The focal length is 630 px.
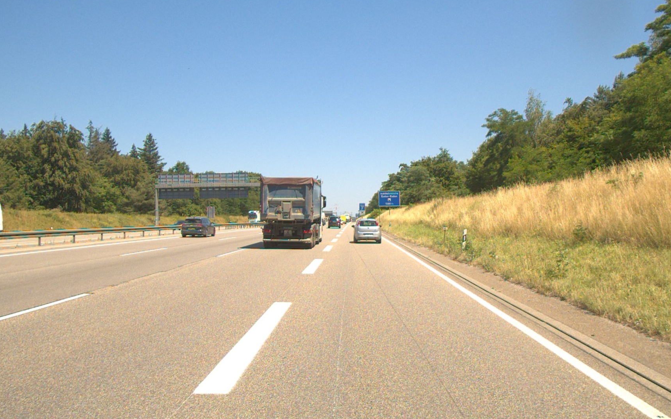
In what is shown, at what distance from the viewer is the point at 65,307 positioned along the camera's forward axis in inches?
418

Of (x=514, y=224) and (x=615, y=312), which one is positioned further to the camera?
(x=514, y=224)

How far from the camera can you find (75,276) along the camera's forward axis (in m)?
16.2

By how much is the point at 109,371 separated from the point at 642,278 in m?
9.18

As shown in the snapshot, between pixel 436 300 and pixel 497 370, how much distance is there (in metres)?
5.58

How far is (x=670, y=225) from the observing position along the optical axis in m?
12.4

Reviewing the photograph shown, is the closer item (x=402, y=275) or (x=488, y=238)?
(x=402, y=275)

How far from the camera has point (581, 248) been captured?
15.7 meters

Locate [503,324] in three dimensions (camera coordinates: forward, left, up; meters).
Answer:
(9.14, -2.44, -1.59)

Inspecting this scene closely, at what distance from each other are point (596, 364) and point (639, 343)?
4.77ft

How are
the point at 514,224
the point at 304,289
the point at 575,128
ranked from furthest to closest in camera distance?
1. the point at 575,128
2. the point at 514,224
3. the point at 304,289

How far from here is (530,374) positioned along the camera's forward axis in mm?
6293

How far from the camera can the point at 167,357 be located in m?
7.01

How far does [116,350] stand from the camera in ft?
23.8

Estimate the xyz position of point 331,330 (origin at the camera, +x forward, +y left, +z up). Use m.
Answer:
(8.67, 0.05, -1.58)

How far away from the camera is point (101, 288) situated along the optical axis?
44.0ft

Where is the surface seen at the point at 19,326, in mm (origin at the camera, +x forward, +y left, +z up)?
(8766, 4347, -1538)

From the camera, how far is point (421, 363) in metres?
6.71

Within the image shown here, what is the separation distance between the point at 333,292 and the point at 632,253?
6.17 metres

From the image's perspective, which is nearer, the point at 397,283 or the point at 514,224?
the point at 397,283

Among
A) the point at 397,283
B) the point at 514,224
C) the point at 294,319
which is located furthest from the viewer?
the point at 514,224

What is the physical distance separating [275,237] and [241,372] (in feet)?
79.3

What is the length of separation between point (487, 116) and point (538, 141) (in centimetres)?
756
